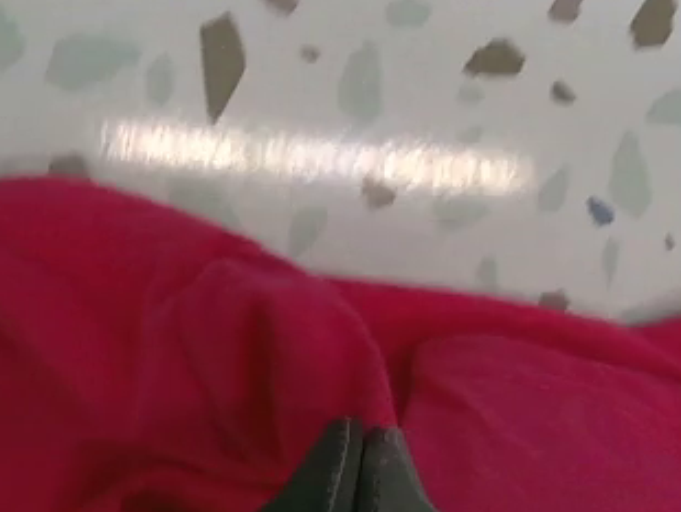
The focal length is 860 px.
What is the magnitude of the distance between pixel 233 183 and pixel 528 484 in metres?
0.110

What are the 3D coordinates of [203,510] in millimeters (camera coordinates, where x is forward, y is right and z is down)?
(214, -34, 64)

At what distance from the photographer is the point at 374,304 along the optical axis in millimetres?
229

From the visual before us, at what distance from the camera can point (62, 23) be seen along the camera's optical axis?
0.687 ft

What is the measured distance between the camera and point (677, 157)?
26.7 centimetres

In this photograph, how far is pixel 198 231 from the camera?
0.687 ft

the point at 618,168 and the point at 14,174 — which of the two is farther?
the point at 618,168

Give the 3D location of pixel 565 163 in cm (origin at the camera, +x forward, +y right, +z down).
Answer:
(25.4, 6.8, -2.8)

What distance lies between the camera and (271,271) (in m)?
0.208

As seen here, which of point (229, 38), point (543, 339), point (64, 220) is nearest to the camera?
point (64, 220)

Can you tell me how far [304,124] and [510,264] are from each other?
0.241 feet

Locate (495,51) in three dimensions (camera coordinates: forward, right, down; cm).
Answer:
(24.5, 4.4, -5.8)

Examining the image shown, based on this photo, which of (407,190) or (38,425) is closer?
(38,425)

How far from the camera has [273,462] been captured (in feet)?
0.681

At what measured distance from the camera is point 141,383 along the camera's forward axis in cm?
20.3

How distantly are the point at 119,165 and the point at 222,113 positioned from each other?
0.029m

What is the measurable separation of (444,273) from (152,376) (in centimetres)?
8.7

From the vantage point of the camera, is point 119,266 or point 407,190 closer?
point 119,266

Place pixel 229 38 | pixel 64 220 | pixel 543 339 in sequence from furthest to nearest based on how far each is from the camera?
pixel 543 339
pixel 229 38
pixel 64 220

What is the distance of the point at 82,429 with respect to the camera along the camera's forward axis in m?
0.206

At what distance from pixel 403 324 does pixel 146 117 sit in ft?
0.276

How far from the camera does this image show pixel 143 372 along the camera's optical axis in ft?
0.665

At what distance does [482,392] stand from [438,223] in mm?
49
